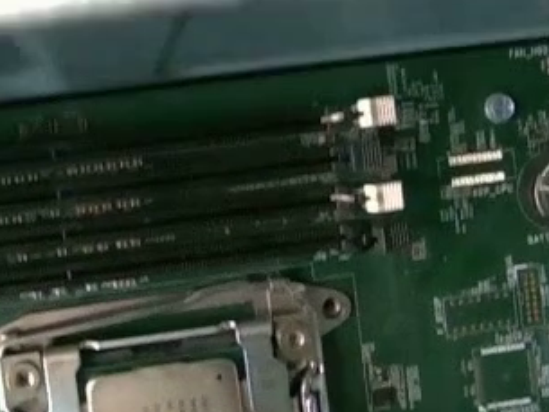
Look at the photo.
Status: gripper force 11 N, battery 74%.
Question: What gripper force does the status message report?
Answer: The reported gripper force is 11 N.

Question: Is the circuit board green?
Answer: Yes, the circuit board is green.

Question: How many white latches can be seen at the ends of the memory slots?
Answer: There are two white latches.

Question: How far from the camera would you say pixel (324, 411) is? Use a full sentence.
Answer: Measured from the camera, pixel (324, 411) is 19.1 cm away.

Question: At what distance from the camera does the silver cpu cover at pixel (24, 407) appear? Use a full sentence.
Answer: The depth of the silver cpu cover at pixel (24, 407) is 17.5 cm.

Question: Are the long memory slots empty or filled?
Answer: They look empty.

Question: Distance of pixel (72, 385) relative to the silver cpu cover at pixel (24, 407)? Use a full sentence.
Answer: The 3D distance between the silver cpu cover at pixel (24, 407) and pixel (72, 385) comes to 1.4 cm.

